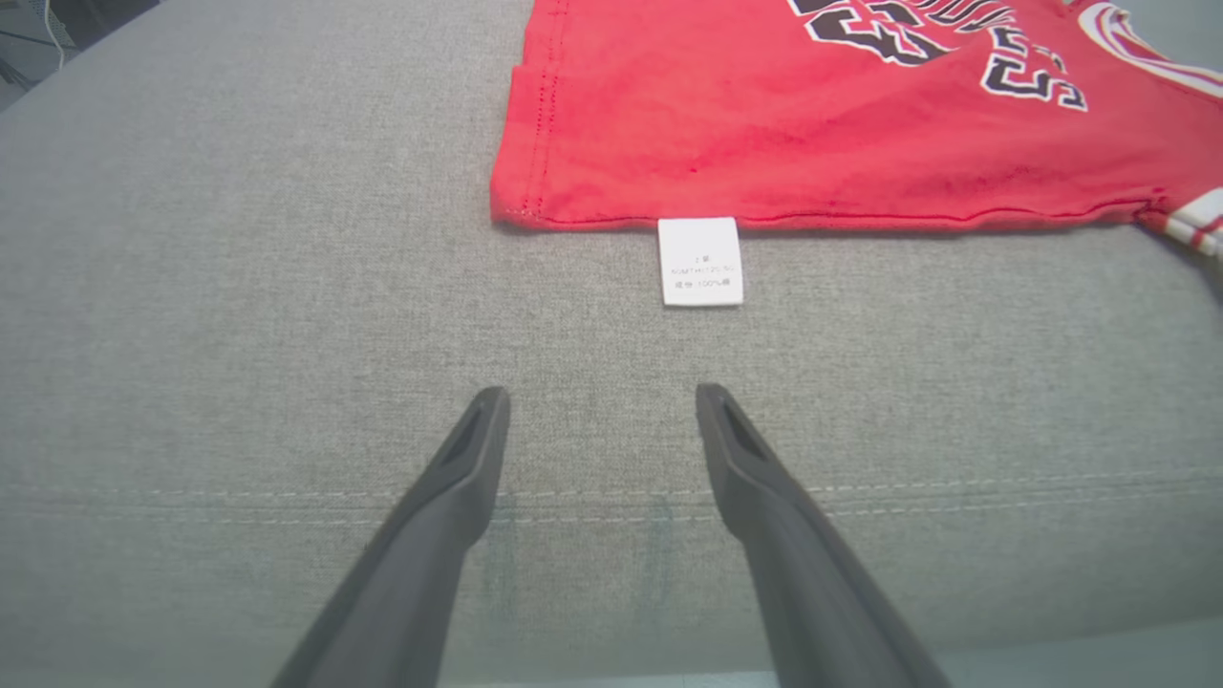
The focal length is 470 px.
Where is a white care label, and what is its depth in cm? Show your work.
Position in the image: (698, 242)
Opposite edges: (661, 263), (740, 260)
Size in pixels = √((740 - 661)² + (263 - 260)²) = 79 px
True size ≈ 2.6 cm
Distance = focal length · true size / size in pixels = 470 · 2.6 / 79 = 15.5 cm
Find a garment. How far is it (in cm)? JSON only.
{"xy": [936, 116], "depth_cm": 19.6}
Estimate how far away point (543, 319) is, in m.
0.145
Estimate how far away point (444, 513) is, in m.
0.072
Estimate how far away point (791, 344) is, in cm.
14.7
